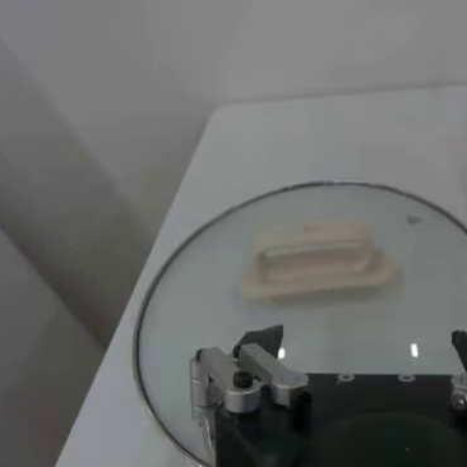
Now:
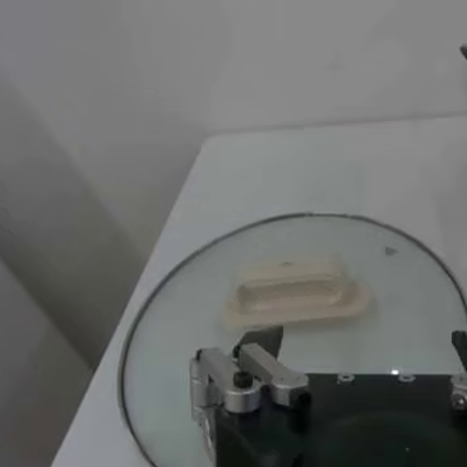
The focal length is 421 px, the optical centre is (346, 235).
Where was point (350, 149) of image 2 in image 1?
[365, 118]
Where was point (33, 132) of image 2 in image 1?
[35, 102]
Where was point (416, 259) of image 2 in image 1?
[441, 228]
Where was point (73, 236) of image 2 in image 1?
[79, 212]
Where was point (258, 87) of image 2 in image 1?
[268, 53]
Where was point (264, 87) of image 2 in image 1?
[275, 53]
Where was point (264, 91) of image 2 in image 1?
[275, 57]
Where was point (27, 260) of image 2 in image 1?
[33, 238]
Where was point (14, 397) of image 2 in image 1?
[26, 375]
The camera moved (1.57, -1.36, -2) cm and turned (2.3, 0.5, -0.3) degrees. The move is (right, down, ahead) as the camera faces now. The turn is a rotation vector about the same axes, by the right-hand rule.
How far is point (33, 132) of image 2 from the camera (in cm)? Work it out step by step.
In image 1: (35, 102)
Lens distortion: small
With the camera's turn undone = (35, 102) rotated by (-2.3, -0.5, 0.3) degrees = (34, 118)
Shift in y = 118 - 132 = -14 px
Pixels from centre = 118 - 235 = -117 px
Depth = (focal length · move down - pixels from centre · move ahead) / shift = (421 · (-1.36) - (-117) · (-2)) / (-14) = (-572.56 - 234) / (-14) = -806.56 / (-14) = 57.6 cm
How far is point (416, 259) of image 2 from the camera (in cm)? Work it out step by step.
In image 1: (441, 228)
Lens distortion: small
With the camera's turn undone = (441, 228) rotated by (-2.3, -0.5, 0.3) degrees = (437, 245)
Shift in x = 437 - 416 = 21 px
Pixels from centre = 437 - 346 = 91 px
Depth = (focal length · move right - pixels from centre · move ahead) / shift = (421 · 1.57 - 91 · (-2)) / 21 = (660.97 - (-182)) / 21 = 842.97 / 21 = 40.1 cm
